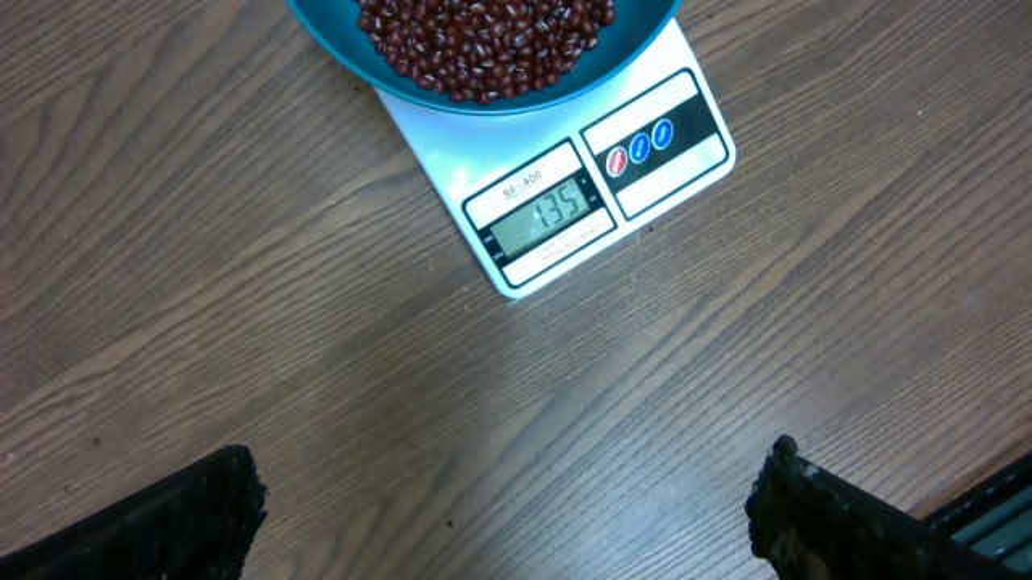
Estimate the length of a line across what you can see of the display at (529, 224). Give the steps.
Real size ≈ 5.3 cm
Opposite edges: (498, 244), (582, 192)
Apparent size = sqrt((582 - 498)^2 + (244 - 192)^2) = 99 px
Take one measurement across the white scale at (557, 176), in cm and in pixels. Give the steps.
Real size ≈ 15.3 cm
Opposite edges: (444, 200), (691, 52)
Apparent size = sqrt((691 - 444)^2 + (200 - 52)^2) = 288 px
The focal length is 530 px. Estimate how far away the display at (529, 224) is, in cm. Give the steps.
Distance = focal length * real size / apparent size = 530 * 5.3 / 99 = 28.4 cm
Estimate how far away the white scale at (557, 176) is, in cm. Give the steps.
Distance = focal length * real size / apparent size = 530 * 15.3 / 288 = 28.2 cm
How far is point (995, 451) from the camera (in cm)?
33.6
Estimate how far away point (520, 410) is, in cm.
31.3
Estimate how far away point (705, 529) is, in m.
0.330
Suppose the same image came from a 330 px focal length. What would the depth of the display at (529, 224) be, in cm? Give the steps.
Distance = focal length * real size / apparent size = 330 * 5.3 / 99 = 17.7 cm
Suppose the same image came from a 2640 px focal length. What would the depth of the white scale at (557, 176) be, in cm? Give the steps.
Distance = focal length * real size / apparent size = 2640 * 15.3 / 288 = 140.2 cm
